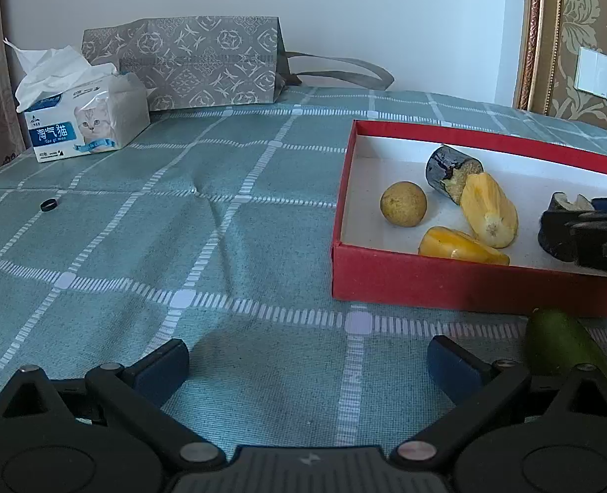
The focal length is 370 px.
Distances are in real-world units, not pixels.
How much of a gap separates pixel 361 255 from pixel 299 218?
0.299ft

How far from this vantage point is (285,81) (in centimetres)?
52.7

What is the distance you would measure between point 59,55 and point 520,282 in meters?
0.47

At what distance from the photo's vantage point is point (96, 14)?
2.151ft

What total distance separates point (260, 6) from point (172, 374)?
0.74m

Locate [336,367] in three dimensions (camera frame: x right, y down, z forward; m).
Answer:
(0.014, 0.052, 0.152)

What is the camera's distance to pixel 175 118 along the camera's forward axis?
0.45 metres

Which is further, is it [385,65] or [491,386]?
[385,65]

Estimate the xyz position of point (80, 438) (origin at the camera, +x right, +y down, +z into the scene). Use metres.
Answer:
(-0.044, 0.037, 0.056)

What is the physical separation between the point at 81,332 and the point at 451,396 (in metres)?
0.17

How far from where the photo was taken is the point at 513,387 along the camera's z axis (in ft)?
0.26

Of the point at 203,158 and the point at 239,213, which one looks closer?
the point at 239,213

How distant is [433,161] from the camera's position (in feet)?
0.82

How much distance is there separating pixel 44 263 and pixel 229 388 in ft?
0.56

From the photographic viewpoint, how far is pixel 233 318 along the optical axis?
0.569 ft

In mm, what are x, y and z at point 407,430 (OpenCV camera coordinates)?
(40, 71, 126)

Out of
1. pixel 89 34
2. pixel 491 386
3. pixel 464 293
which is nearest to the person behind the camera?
pixel 491 386

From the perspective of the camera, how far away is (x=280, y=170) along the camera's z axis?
0.30m

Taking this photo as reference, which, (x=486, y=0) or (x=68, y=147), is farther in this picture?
(x=486, y=0)

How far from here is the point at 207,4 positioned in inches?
25.23

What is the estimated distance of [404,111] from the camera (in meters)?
0.44

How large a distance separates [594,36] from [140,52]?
31.25 inches

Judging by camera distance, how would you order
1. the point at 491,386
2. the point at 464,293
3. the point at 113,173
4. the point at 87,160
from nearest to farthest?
the point at 491,386
the point at 464,293
the point at 113,173
the point at 87,160
